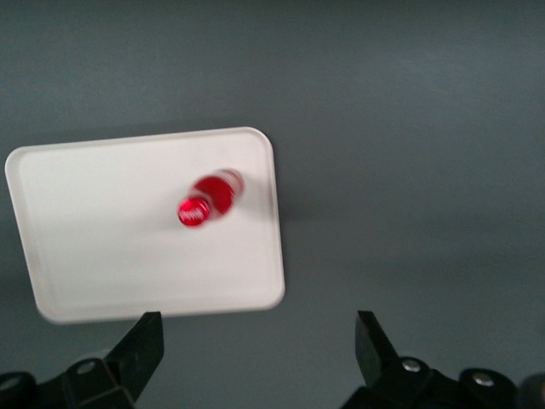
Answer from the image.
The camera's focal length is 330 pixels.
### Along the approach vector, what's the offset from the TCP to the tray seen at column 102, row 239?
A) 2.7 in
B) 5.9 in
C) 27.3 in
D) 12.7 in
D

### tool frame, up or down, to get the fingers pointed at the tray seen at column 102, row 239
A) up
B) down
B

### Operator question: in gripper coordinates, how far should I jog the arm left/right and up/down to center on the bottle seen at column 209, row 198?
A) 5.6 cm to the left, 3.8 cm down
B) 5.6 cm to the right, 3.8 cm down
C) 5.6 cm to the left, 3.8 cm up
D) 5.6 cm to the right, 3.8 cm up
C

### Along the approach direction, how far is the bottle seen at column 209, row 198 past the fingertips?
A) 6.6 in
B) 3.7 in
A

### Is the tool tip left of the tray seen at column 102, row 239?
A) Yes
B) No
B

